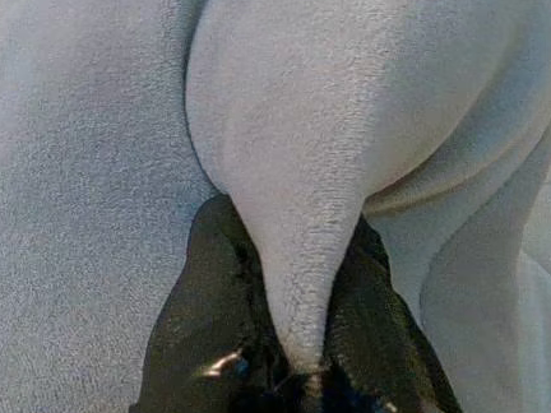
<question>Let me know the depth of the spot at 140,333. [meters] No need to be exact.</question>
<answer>0.09 meters</answer>
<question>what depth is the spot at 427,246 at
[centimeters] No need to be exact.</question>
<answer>12 centimeters</answer>
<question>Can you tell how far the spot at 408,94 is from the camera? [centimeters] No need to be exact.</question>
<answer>7 centimeters</answer>
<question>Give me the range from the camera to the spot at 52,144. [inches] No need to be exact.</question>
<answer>4 inches</answer>
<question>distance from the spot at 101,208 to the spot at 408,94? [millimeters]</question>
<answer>58 millimeters</answer>
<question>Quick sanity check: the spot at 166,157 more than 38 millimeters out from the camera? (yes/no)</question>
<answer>yes</answer>
